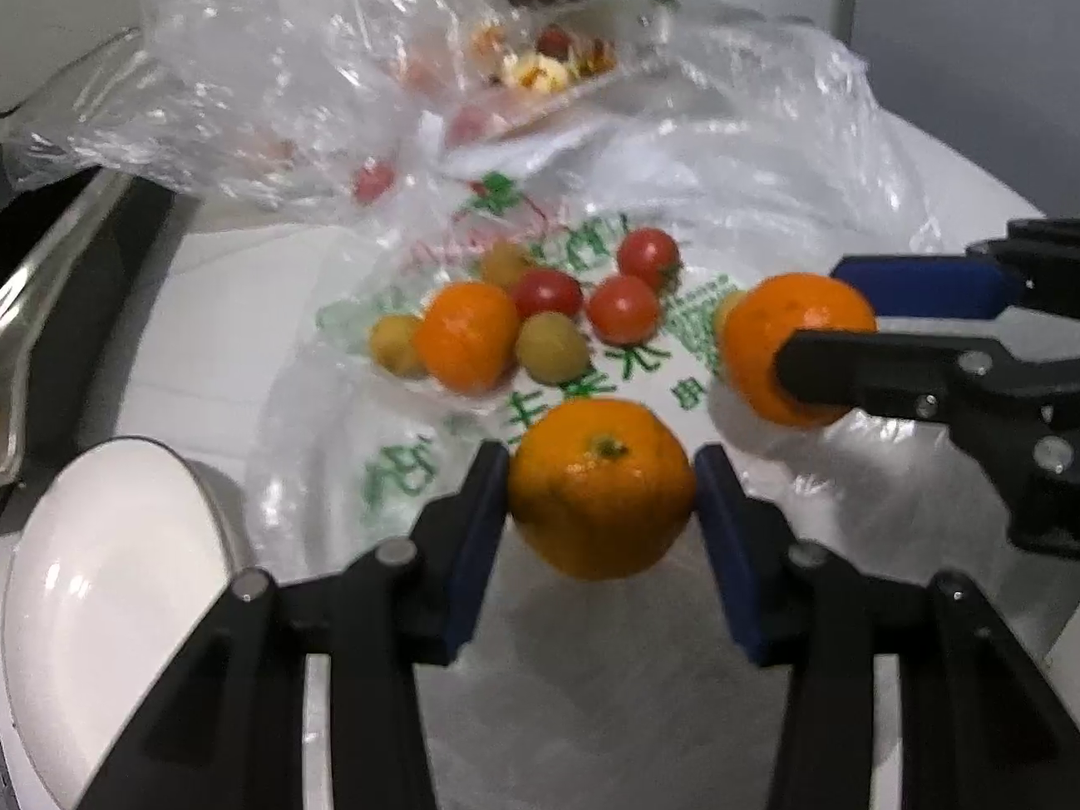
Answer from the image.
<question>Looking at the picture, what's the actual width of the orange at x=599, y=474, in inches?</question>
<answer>around 1.7 inches</answer>
